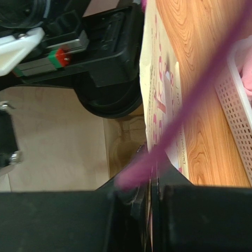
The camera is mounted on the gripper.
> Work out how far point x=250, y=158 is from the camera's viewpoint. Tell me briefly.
It's 38.6 centimetres away.
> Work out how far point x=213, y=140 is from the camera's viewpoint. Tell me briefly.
It's 42.9 centimetres away.
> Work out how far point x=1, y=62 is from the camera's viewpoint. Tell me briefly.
It's 11.0 centimetres away.
